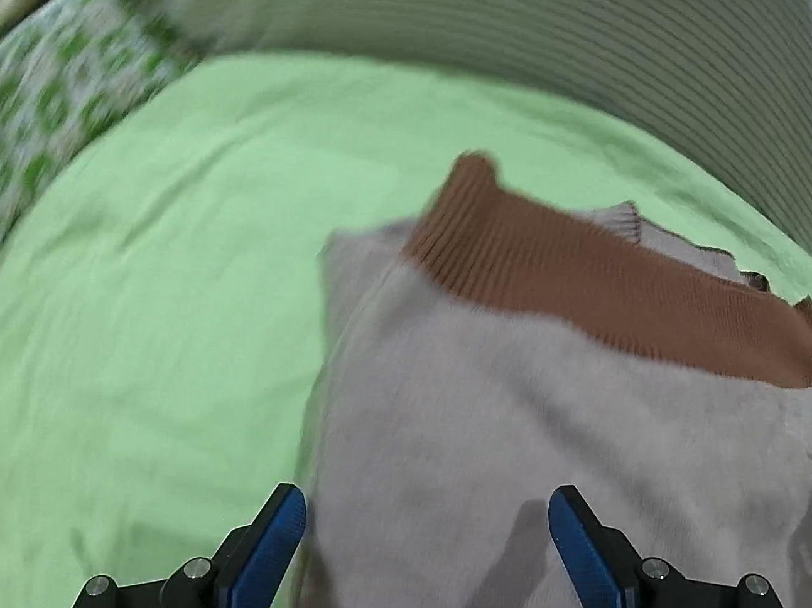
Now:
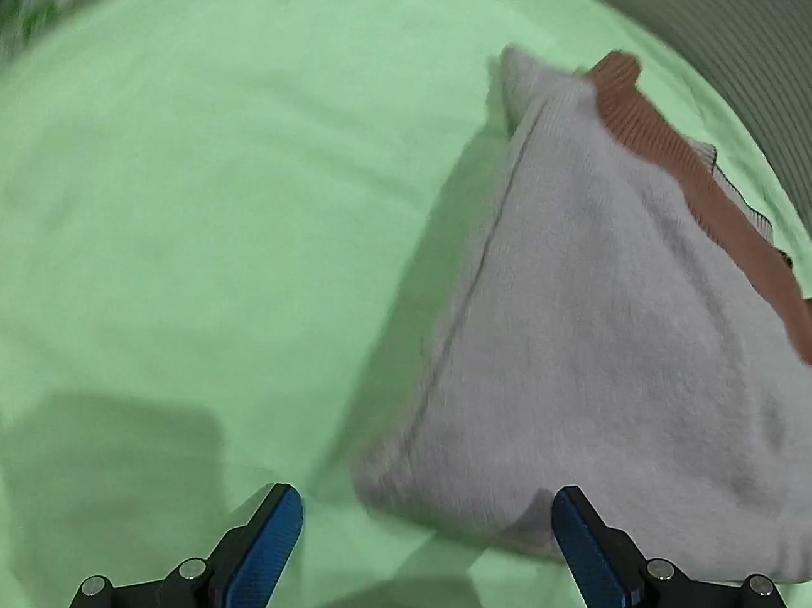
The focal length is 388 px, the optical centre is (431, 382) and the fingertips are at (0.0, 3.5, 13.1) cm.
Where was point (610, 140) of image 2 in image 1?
[463, 315]
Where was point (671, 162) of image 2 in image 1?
[568, 281]
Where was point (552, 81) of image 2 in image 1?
[374, 274]
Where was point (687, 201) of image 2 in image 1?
[589, 331]
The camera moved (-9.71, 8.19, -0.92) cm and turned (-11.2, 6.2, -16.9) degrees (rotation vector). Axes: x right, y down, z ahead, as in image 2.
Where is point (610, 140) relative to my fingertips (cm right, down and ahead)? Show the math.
Match in image 1: (463, 315)
Lens distortion: too large to triangulate
Estimated depth: about 17.0 cm
Right of the camera: about 10.2 cm
Down from the camera: about -13.7 cm
From the fingertips = (right, down, depth) - fingertips = (10.2, -13.7, 17.0) - (0.0, 3.5, 13.1) = (10.2, -17.2, 3.9) cm
Between the fingers? no
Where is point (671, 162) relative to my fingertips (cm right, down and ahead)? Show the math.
Match in image 1: (568, 281)
Lens distortion: too large to triangulate
Estimated depth: about 19.1 cm
Right of the camera: about 16.1 cm
Down from the camera: about -14.8 cm
From the fingertips = (right, down, depth) - fingertips = (16.1, -14.8, 19.1) - (0.0, 3.5, 13.1) = (16.1, -18.3, 6.0) cm
Between the fingers? no
